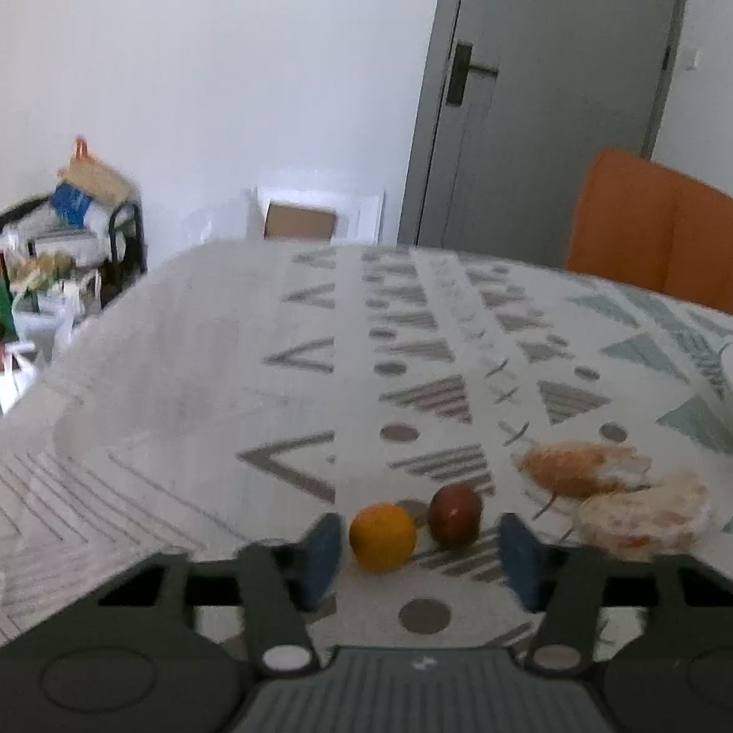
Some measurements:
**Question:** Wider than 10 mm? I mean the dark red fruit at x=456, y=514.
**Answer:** Yes

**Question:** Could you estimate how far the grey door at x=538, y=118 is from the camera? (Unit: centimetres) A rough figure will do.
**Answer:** 135 cm

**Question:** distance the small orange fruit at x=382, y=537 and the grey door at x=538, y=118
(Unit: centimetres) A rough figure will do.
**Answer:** 166 cm

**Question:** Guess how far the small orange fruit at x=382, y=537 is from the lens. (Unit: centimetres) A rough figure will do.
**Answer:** 16 cm

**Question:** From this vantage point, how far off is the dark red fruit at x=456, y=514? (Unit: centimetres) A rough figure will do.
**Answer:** 17 cm

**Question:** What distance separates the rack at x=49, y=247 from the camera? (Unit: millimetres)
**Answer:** 1279 mm

